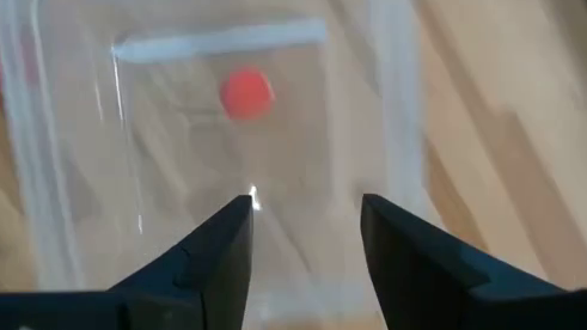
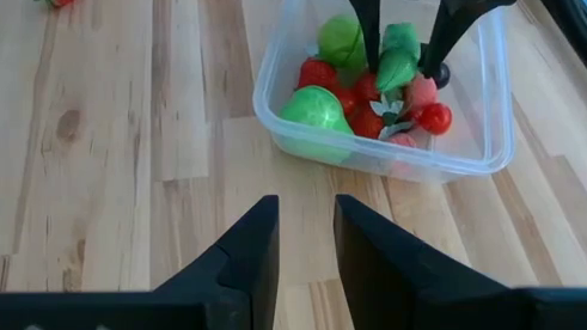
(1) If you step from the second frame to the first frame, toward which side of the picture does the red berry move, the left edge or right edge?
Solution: left edge
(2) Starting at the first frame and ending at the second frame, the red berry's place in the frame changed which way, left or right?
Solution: right
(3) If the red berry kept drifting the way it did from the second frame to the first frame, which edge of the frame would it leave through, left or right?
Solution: left
